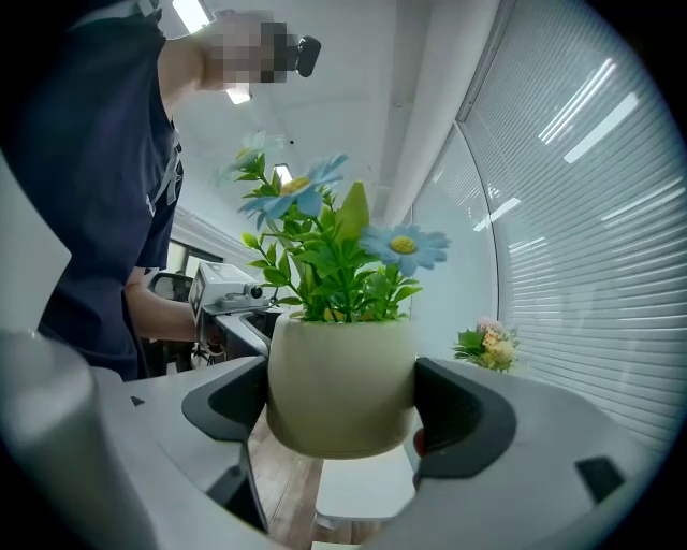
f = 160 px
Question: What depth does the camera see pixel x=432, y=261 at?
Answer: 7.6 centimetres

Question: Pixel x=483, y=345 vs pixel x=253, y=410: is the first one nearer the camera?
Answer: No

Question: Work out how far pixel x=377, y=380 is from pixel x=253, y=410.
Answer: 7.5 centimetres

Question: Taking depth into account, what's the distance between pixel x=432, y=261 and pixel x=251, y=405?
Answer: 12.7 centimetres

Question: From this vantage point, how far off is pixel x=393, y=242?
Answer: 8.4 centimetres

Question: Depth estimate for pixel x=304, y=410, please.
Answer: 7.2 centimetres

